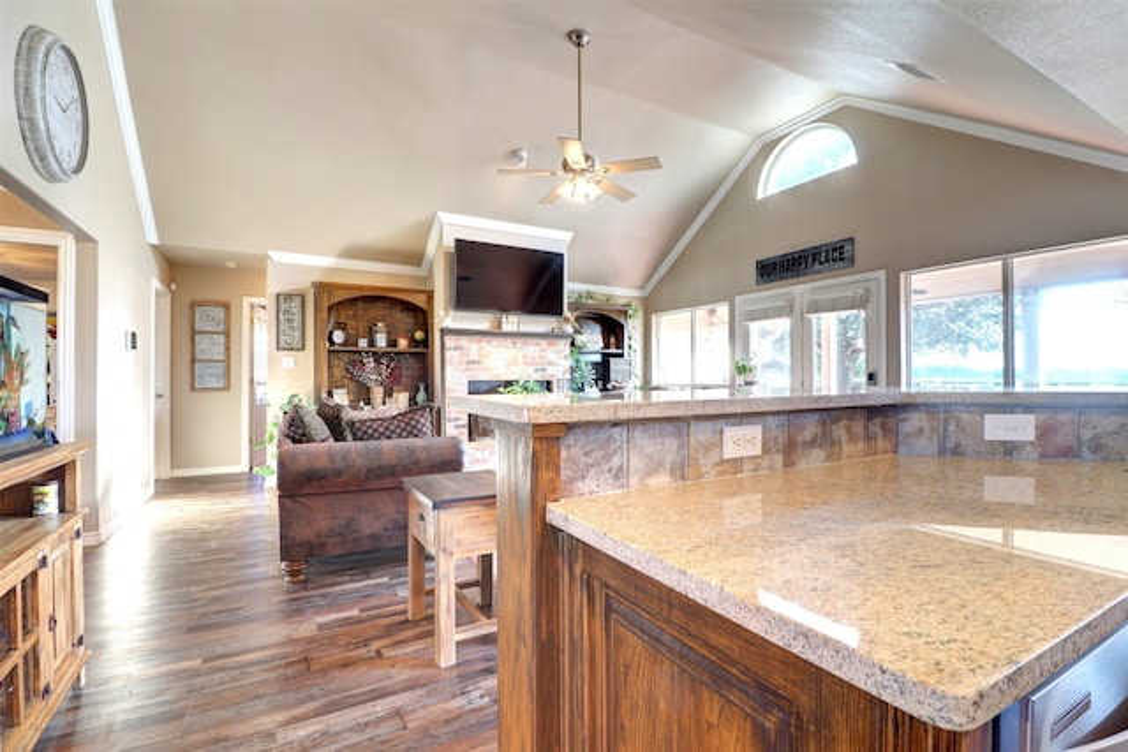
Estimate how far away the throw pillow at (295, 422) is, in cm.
326.8
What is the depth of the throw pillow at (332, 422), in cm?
380.7
